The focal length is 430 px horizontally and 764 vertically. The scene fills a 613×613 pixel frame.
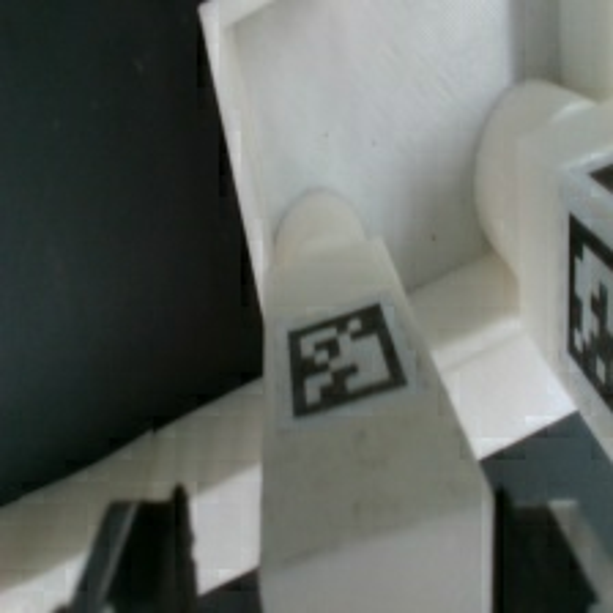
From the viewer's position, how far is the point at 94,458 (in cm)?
15.6

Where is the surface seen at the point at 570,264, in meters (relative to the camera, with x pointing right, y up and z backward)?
(0.059, 0.005, -0.099)

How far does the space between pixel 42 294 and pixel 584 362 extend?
155mm

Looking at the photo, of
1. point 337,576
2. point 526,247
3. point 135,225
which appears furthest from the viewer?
point 135,225

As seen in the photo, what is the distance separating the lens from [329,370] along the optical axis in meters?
0.085

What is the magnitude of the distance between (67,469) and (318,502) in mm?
128

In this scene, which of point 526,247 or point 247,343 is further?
point 247,343

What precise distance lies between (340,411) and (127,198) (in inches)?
3.59

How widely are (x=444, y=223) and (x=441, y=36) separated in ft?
0.111

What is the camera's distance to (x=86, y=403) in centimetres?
15.1

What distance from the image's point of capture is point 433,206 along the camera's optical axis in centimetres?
14.4

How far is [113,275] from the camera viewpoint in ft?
0.463

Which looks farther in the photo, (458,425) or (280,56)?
(280,56)

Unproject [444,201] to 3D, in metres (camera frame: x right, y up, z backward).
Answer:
(0.044, 0.019, -0.144)

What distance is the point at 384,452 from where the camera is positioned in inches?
2.72

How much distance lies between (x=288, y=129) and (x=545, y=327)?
79 millimetres

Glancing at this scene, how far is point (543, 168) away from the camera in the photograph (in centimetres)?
10.5

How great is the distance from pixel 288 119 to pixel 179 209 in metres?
0.039

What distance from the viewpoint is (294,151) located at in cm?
13.6

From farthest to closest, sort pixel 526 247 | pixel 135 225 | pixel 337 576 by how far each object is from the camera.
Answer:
pixel 135 225
pixel 526 247
pixel 337 576

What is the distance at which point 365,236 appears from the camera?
0.144m

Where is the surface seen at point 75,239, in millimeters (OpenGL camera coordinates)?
(-75, 11, -138)
